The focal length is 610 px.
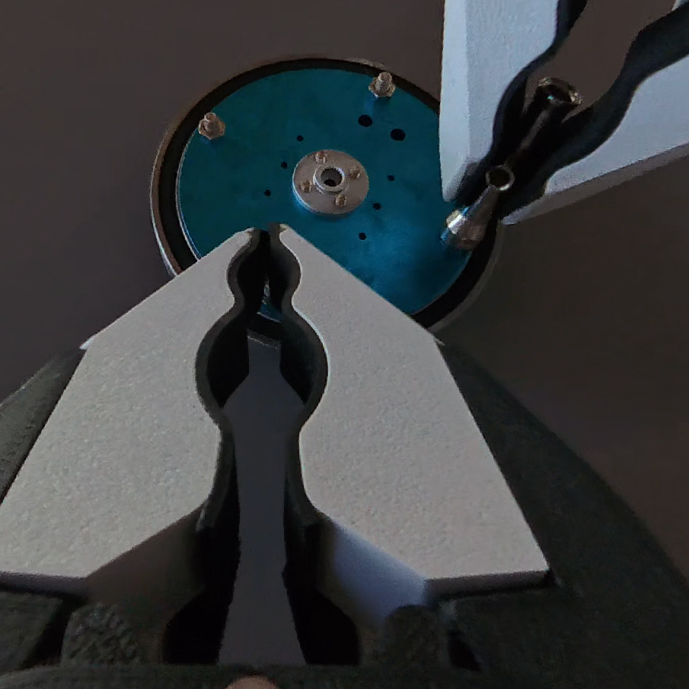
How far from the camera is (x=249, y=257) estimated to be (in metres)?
0.118

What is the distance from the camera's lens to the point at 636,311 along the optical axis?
19.5 centimetres

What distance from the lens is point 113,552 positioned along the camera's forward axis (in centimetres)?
6.6

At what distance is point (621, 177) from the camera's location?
12.5cm

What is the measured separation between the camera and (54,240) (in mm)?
170

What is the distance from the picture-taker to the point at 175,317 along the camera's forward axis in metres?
0.100

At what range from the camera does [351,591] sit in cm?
7.4

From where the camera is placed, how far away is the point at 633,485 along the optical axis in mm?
177

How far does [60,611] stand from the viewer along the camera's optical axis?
6.2 centimetres

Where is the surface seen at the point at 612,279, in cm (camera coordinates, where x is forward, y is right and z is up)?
(19.7, 7.9, 2.2)
